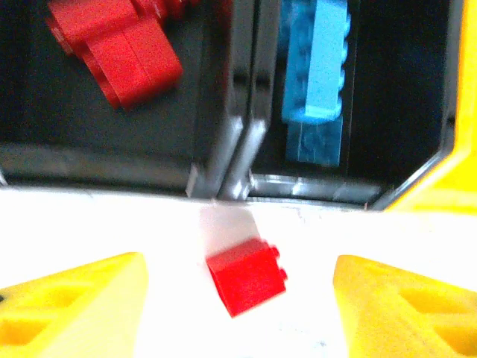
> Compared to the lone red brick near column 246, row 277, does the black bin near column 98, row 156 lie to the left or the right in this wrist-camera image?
left
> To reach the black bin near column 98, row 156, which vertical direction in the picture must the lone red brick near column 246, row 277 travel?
up
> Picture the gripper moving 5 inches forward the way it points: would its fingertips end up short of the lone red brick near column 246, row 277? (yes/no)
No
